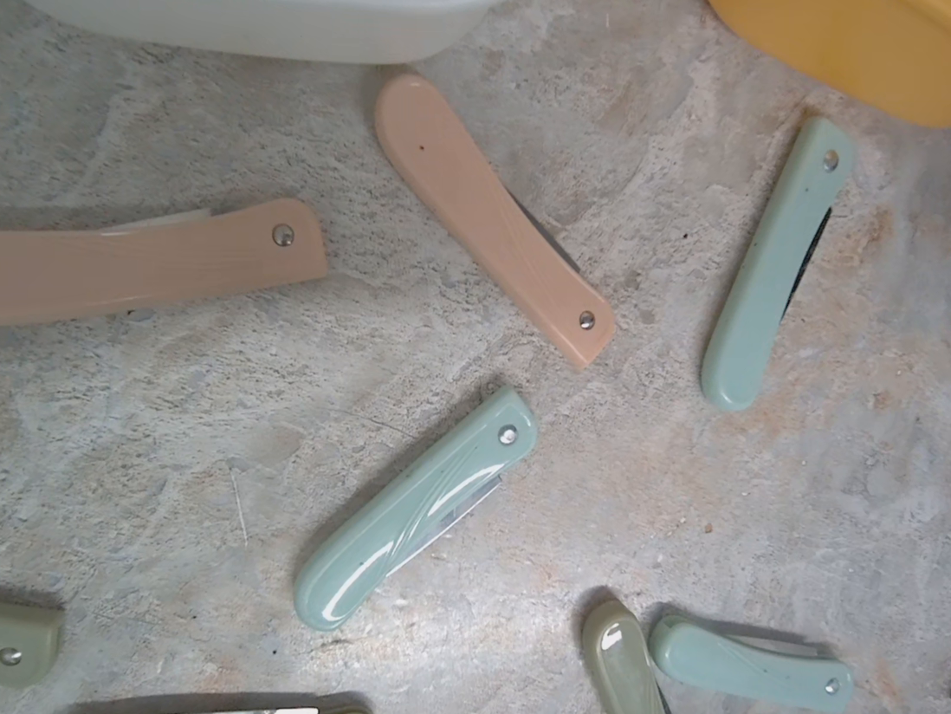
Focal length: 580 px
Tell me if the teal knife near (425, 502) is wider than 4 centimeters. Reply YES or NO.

NO

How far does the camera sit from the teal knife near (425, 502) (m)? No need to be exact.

0.19 meters

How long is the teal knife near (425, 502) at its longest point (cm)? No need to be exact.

9 centimeters

